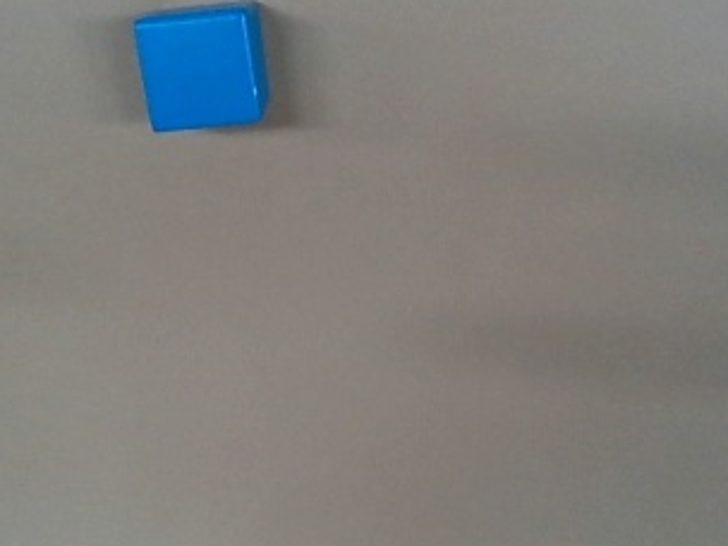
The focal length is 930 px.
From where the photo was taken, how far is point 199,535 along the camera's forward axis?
1.818 feet

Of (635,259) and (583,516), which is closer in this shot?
(635,259)

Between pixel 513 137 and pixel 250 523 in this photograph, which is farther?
pixel 250 523

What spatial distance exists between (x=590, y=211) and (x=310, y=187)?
0.473 ft

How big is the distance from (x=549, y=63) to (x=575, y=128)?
1.38 inches

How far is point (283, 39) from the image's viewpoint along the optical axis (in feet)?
1.473

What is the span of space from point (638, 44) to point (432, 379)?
0.667 feet

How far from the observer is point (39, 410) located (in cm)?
52.3

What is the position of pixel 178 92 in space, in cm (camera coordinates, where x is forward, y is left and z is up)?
(41.3, 8.2, 8.0)

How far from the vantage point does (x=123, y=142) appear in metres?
0.467

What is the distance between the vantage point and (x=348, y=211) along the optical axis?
48.0 centimetres

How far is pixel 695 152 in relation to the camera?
1.539 ft

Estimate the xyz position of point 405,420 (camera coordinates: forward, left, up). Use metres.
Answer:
(0.524, -0.024, -0.084)

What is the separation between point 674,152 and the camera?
46.9cm

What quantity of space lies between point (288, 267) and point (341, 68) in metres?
0.107

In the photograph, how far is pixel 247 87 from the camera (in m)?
0.411

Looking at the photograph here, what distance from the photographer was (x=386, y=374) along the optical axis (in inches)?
20.24

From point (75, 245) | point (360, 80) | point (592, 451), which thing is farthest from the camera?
point (592, 451)

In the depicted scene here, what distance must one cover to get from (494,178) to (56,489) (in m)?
0.313

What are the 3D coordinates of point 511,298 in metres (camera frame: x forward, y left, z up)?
(0.497, -0.078, -0.014)

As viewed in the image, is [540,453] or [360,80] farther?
[540,453]

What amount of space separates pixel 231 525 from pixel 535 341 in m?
0.213

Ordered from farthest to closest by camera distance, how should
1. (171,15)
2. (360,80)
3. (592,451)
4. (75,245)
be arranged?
(592,451) → (75,245) → (360,80) → (171,15)
